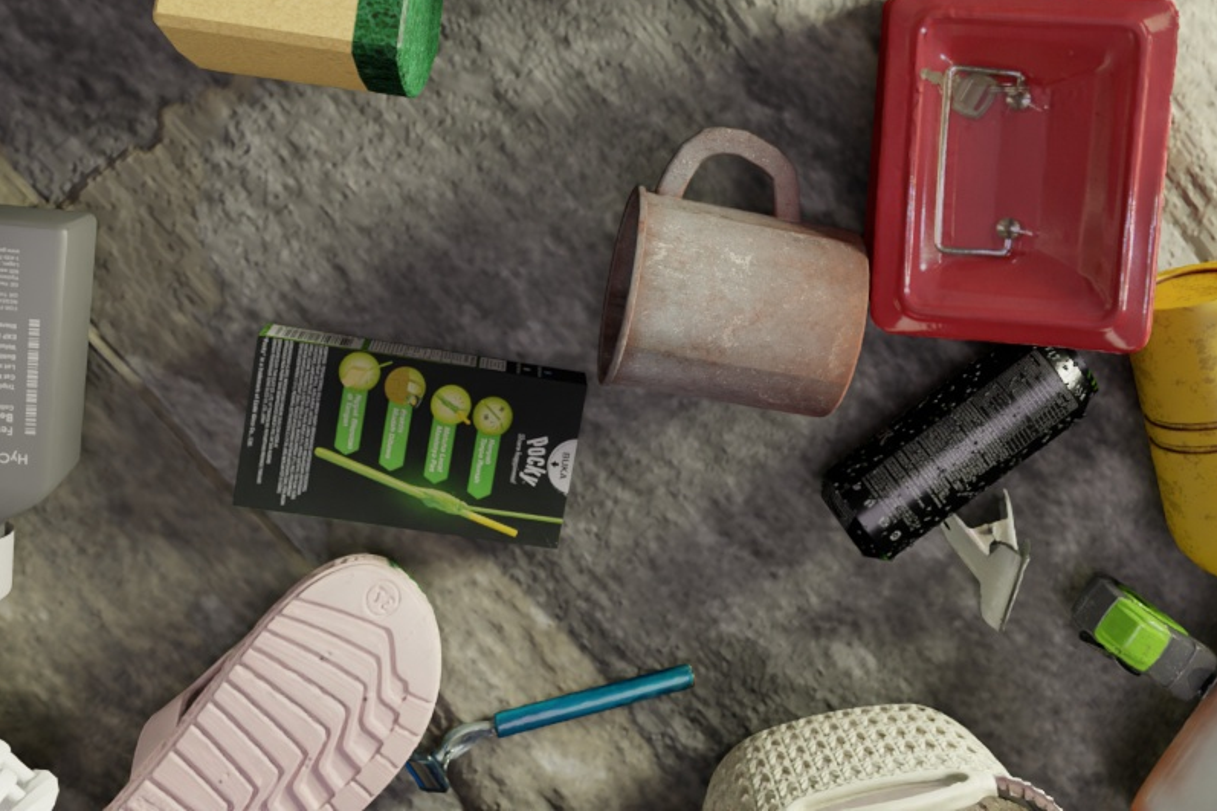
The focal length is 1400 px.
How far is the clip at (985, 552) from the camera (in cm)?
68.8
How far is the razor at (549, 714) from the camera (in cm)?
68.6
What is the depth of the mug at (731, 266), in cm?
62.5
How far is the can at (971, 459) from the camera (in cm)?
67.3
